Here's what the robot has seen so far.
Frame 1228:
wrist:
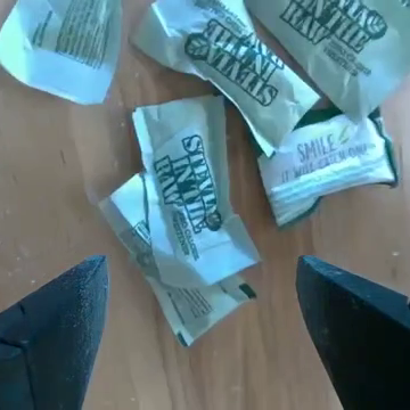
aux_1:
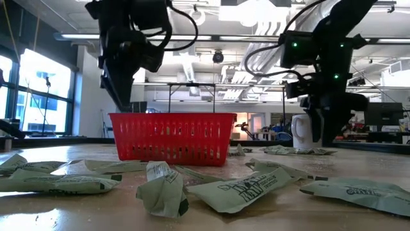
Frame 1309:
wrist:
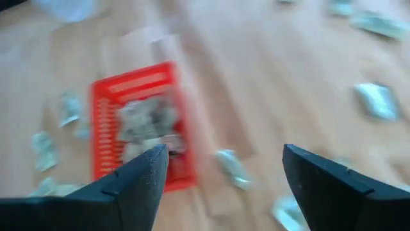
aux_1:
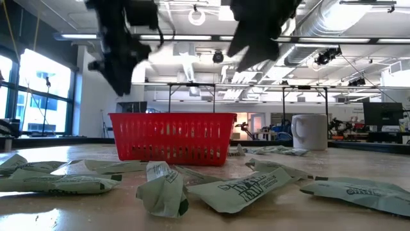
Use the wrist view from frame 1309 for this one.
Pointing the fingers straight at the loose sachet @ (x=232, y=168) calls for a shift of 2 cm right and 10 cm down.
